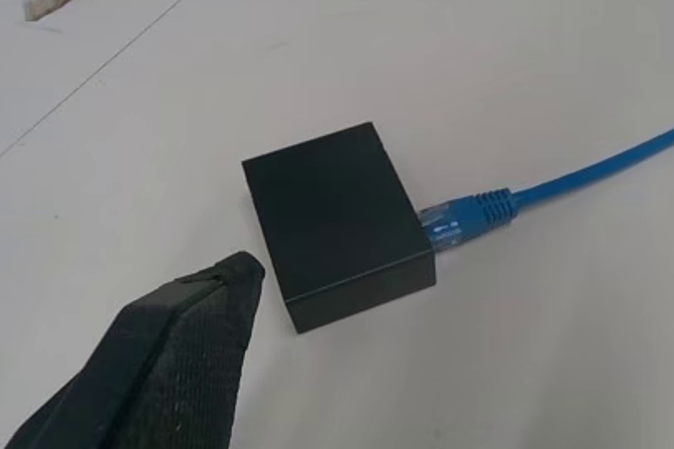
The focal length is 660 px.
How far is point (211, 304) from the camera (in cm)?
8.4
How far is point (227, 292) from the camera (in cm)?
9.0
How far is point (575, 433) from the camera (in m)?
0.167
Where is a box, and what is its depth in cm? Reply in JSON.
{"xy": [337, 227], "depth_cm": 18.6}
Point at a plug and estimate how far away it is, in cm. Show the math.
Location: (464, 221)
Edges: (464, 197), (479, 235)
Apparent size = sqrt((479 - 464)^2 + (235 - 197)^2) = 41 px
True size ≈ 1.2 cm
Depth = focal length * true size / apparent size = 660 * 1.2 / 41 = 19.3 cm
